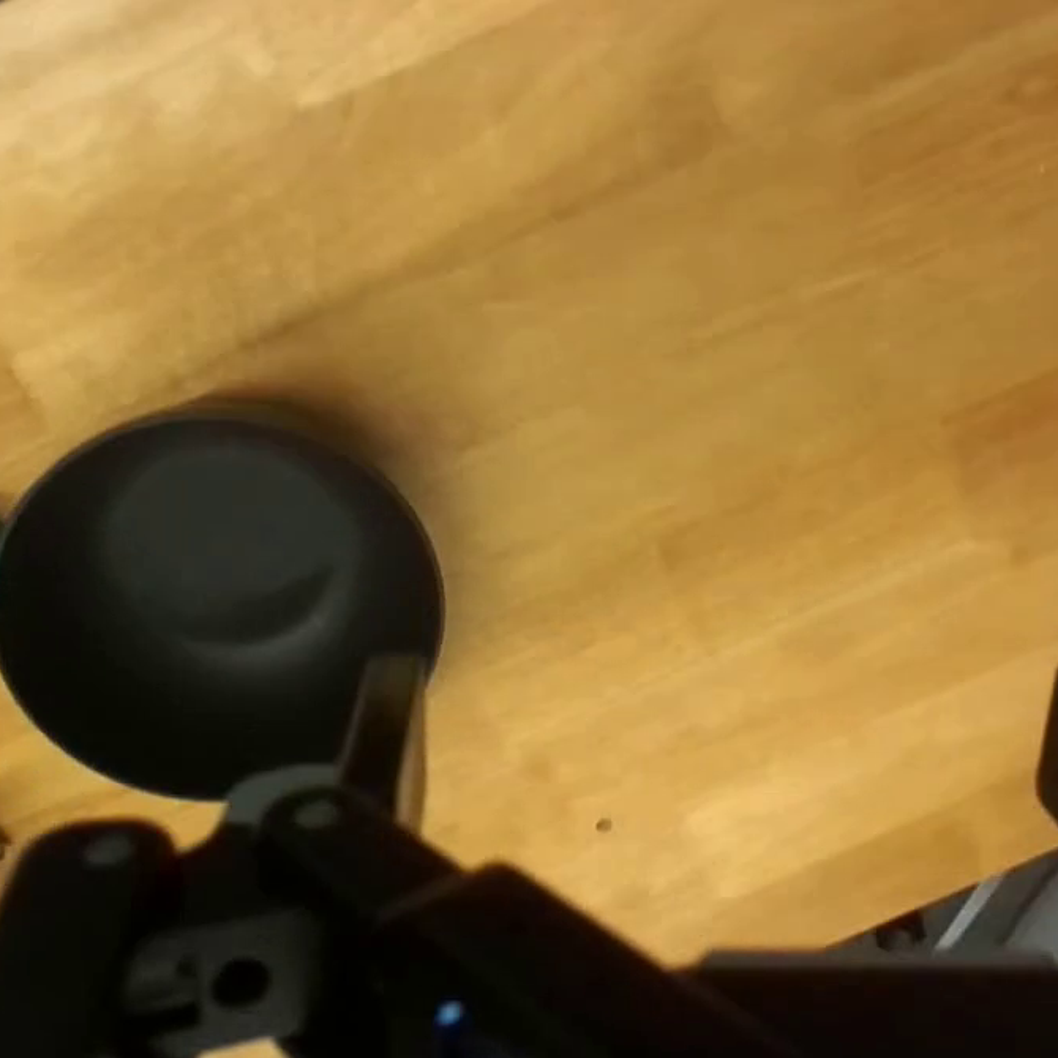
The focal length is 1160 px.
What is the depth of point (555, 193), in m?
0.459
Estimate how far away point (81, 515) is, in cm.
46.0
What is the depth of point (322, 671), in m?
0.512
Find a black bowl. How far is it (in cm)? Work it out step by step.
Position in the image: (212, 574)
Opposite edges: (61, 747), (346, 458)
Size in pixels = sqrt((346 - 61)**2 + (747 - 458)**2) = 406 px
Physical size ~ 16.0 cm
Depth = focal length * physical size / size in pixels = 1160 * 16.0 / 406 = 45.7 cm
